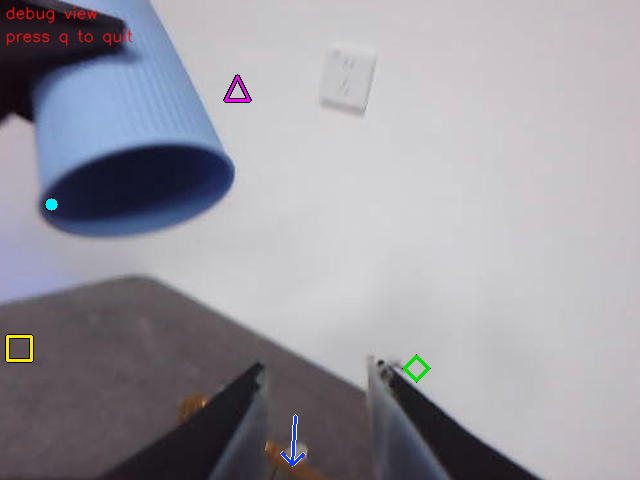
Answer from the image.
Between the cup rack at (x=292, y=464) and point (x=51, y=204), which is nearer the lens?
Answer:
point (x=51, y=204)
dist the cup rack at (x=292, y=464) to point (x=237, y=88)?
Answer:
about 0.686 metres
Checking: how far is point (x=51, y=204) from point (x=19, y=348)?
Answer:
about 0.782 metres
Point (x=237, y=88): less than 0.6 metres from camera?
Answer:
no
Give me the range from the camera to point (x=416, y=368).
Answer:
about 0.943 metres
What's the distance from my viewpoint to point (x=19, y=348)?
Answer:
about 0.900 metres
